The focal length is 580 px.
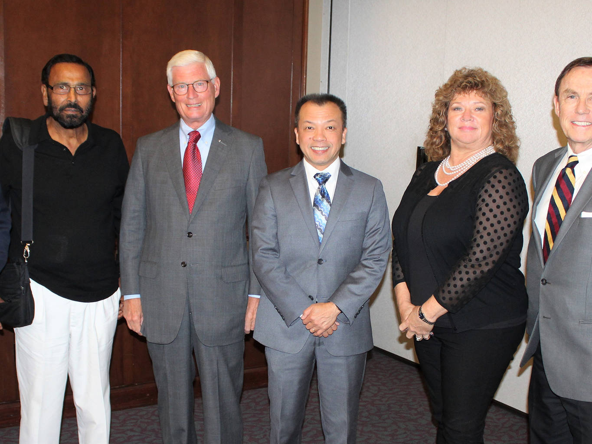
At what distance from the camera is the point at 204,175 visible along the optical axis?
8.54 feet

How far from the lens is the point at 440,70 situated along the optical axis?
4133 mm

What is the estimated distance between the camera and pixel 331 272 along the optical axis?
242cm

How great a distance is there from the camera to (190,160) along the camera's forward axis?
264 centimetres

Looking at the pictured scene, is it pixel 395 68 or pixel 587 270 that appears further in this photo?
pixel 395 68

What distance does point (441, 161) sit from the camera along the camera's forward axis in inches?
100

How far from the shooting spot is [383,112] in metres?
4.59

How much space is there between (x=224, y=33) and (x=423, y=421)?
9.14 feet

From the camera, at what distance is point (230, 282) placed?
8.56 feet

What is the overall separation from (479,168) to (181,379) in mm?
1569

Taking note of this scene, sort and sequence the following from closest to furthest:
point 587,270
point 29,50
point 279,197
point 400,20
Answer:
point 587,270, point 279,197, point 29,50, point 400,20

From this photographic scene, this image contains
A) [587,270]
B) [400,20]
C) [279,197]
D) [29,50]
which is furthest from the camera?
[400,20]

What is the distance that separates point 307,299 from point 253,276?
1.15 ft

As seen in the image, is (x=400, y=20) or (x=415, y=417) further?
(x=400, y=20)

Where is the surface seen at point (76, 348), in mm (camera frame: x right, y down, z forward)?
(-1009, 582, 2606)

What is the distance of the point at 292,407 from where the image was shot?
8.05 feet

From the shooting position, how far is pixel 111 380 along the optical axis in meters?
3.64

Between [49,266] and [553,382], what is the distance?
6.85 feet

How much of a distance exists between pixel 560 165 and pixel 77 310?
2.11 metres

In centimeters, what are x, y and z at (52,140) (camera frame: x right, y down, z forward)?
(-111, -37, 258)

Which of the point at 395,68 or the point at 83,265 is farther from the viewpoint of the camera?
the point at 395,68

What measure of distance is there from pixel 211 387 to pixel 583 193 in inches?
67.1

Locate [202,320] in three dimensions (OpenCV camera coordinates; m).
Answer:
(-0.42, 0.44, 2.59)
